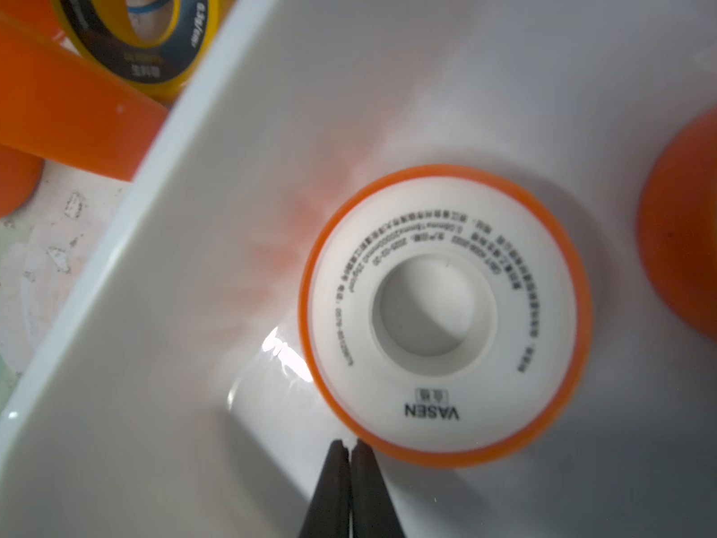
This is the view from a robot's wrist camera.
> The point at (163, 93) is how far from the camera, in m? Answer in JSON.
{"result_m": 0.103}
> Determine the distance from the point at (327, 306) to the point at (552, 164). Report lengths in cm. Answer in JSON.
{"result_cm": 7.9}
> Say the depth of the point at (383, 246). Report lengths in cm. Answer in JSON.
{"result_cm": 7.9}
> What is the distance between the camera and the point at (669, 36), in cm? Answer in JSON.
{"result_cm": 9.1}
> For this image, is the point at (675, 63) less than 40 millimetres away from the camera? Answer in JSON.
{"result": false}
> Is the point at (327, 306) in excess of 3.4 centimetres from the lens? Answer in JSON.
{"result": true}
